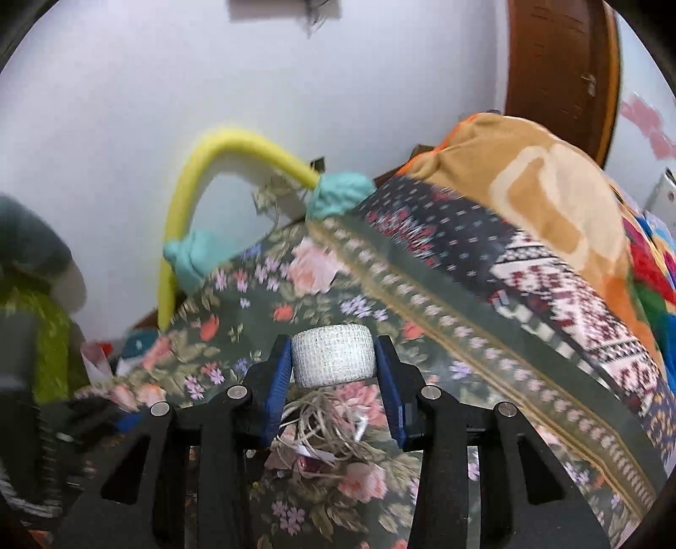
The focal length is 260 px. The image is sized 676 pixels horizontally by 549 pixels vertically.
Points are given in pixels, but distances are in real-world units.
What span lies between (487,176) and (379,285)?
20.9cm

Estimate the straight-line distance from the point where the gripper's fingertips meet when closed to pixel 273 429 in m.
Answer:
0.064

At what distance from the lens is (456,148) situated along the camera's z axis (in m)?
0.334

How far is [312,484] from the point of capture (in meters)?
0.150

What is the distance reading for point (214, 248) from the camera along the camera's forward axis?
23.96 inches

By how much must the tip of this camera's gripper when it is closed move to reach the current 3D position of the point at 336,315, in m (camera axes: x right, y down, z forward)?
(0.006, -0.001, 0.124)

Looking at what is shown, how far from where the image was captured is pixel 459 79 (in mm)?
1120

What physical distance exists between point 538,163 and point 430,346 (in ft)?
0.984

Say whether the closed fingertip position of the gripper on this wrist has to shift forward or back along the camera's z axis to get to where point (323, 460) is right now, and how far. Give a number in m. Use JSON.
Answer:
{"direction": "forward", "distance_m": 0.036}

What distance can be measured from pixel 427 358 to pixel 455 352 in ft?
0.092

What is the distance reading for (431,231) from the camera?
0.276 m

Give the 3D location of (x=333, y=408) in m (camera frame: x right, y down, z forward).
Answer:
(0.003, 0.105, 0.194)

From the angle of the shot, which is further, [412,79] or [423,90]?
[423,90]

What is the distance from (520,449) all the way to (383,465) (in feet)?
0.472

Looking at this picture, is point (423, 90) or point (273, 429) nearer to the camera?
point (273, 429)

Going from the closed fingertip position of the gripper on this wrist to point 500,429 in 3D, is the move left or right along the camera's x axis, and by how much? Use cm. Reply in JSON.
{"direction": "right", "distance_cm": 4.7}

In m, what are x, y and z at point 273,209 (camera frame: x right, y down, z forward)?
(-0.208, -0.257, 0.928)

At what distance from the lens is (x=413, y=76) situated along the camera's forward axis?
92.9cm

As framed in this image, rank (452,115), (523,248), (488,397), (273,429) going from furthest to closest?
1. (452,115)
2. (523,248)
3. (488,397)
4. (273,429)

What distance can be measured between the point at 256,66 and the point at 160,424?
0.865 metres

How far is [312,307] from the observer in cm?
25.9

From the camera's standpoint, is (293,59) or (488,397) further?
(293,59)

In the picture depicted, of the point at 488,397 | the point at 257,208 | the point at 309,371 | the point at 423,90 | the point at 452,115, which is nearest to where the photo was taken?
the point at 309,371

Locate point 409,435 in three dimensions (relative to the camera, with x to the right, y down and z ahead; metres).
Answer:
(0.022, 0.043, 0.060)

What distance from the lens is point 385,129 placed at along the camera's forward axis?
104.8cm

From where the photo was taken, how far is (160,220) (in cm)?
66.3

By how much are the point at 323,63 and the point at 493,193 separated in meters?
0.796
